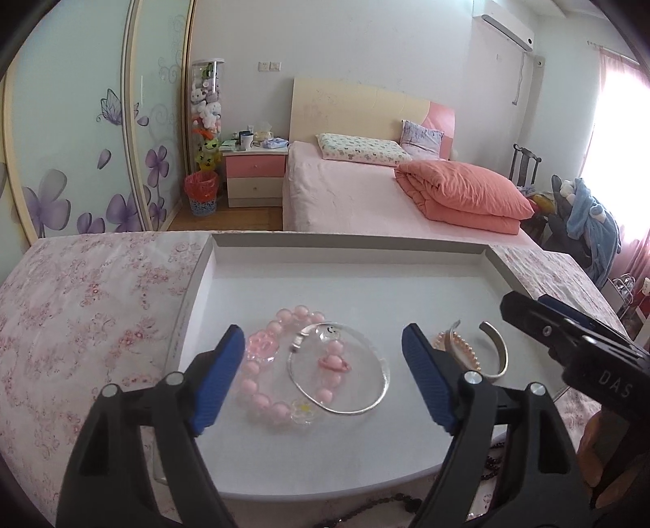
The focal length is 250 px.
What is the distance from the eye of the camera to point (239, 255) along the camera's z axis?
0.227 m

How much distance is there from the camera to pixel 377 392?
0.496 feet

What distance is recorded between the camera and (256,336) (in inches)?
6.39

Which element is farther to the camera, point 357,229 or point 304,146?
point 304,146

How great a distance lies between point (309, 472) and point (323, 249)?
19.1 cm

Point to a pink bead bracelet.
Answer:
(280,366)

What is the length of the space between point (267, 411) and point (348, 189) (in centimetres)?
117.8

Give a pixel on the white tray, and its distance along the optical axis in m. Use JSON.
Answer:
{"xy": [349, 260], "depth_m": 0.251}

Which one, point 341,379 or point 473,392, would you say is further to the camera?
point 341,379

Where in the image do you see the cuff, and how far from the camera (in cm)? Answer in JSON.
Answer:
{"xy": [494, 351], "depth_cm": 18.2}

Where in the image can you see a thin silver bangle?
(339, 368)

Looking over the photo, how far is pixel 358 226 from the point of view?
937 mm

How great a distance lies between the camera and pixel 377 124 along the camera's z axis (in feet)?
5.881

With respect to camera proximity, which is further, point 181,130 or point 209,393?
point 181,130

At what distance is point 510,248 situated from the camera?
13.71 inches

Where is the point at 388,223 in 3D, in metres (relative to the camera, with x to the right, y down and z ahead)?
(0.263, -0.168, 0.985)

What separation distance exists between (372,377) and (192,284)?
0.484 ft

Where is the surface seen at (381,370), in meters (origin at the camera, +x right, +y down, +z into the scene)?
(0.041, 0.076, 0.166)

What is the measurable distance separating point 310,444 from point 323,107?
2037 millimetres

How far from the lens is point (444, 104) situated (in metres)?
1.770

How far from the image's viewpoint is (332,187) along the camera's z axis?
1.197 m
